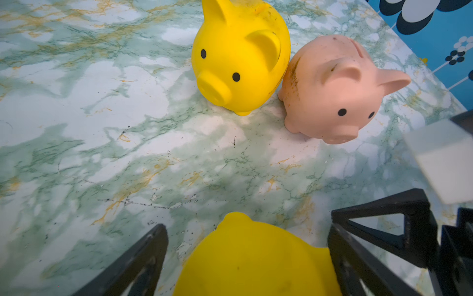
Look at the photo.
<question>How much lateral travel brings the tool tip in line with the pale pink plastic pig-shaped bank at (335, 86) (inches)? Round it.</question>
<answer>right: 3</answer>
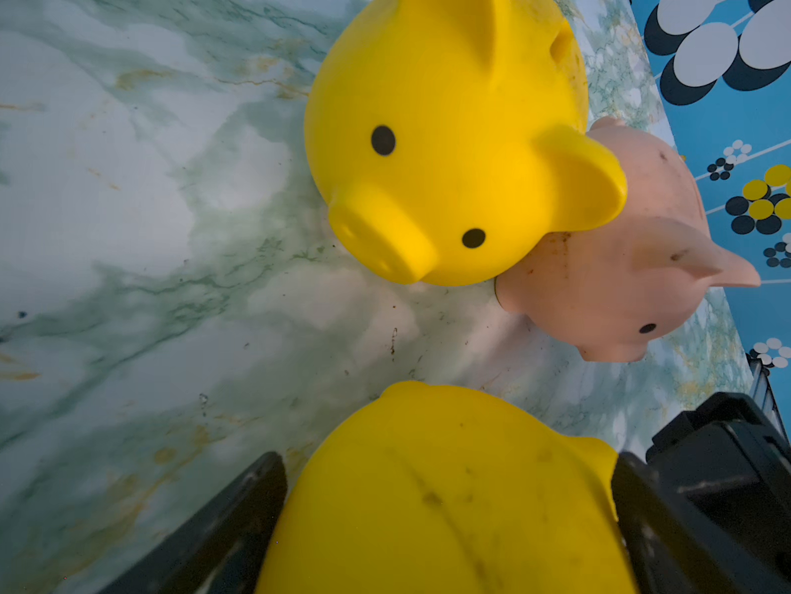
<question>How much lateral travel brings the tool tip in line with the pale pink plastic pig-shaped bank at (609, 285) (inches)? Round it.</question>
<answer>right: 3</answer>
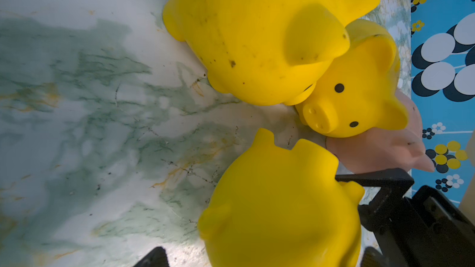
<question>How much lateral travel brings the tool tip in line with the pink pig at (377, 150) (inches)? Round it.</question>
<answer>right: 5</answer>
